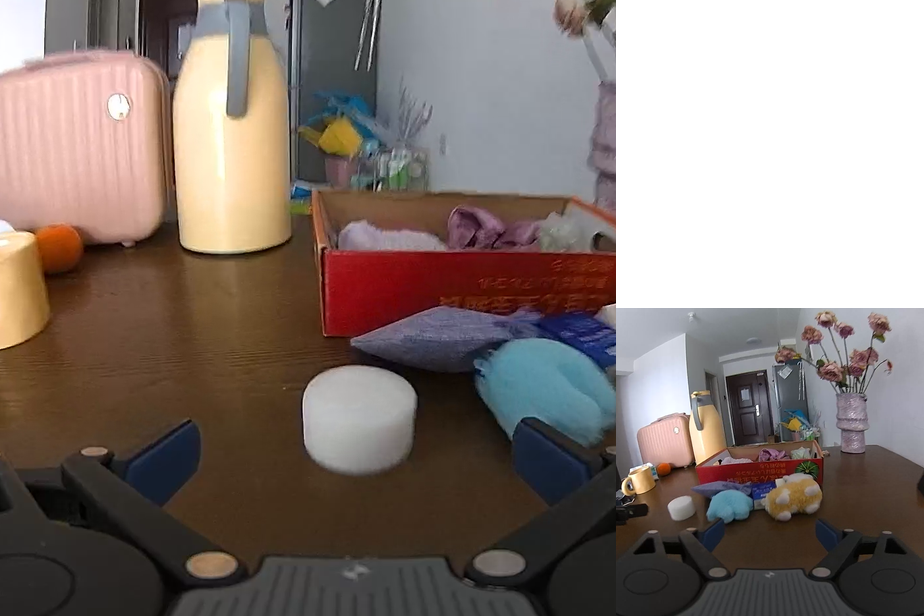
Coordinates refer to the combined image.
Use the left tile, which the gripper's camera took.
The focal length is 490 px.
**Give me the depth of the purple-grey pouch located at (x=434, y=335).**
286 mm

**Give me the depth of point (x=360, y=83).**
2947 mm

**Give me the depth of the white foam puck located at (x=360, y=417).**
240 mm

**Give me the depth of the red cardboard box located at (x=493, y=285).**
358 mm

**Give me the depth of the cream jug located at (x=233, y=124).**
500 mm

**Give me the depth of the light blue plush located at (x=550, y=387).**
249 mm

